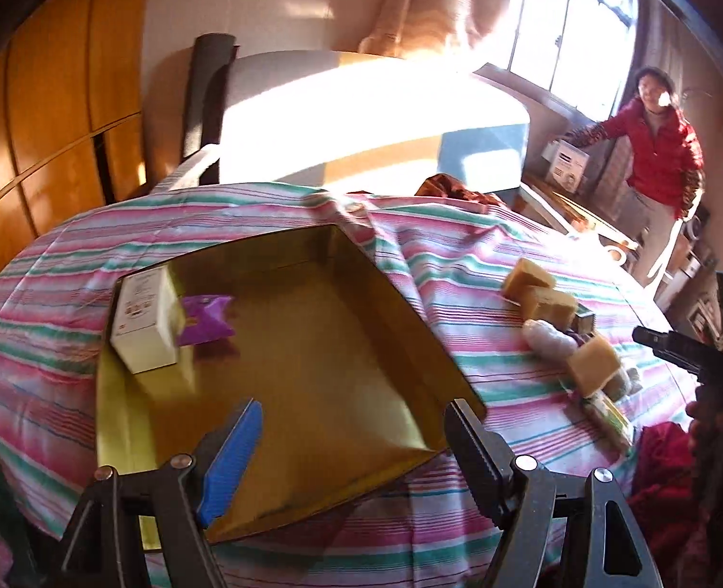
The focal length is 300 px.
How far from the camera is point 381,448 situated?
211mm

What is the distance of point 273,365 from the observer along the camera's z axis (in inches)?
9.99

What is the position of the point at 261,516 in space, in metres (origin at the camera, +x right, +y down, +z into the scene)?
(-0.070, 0.155, 0.154)

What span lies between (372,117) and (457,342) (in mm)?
854

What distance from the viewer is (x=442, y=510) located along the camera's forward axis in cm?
17.0

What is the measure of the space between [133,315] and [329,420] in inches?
7.95

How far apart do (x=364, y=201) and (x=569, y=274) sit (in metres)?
0.45

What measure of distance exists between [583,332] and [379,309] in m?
0.29

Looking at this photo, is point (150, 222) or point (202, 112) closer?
point (150, 222)

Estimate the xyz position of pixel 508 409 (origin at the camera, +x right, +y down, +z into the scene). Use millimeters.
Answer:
(146, 109, 247)

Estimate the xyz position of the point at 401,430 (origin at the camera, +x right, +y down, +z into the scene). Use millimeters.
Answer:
(34, 112, 224)

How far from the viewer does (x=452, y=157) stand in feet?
3.09

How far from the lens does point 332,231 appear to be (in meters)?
0.35

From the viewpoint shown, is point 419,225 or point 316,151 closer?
point 419,225

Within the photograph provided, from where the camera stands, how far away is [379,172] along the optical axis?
0.96m

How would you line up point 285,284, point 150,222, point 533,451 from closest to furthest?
point 533,451 → point 285,284 → point 150,222

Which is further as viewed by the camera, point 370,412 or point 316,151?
point 316,151

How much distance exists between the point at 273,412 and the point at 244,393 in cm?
3.2

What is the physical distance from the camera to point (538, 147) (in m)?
1.10

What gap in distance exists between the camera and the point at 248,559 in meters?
0.13

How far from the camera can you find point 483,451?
73mm

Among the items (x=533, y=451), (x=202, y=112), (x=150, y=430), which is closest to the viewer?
(x=150, y=430)

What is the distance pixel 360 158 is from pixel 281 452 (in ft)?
3.08
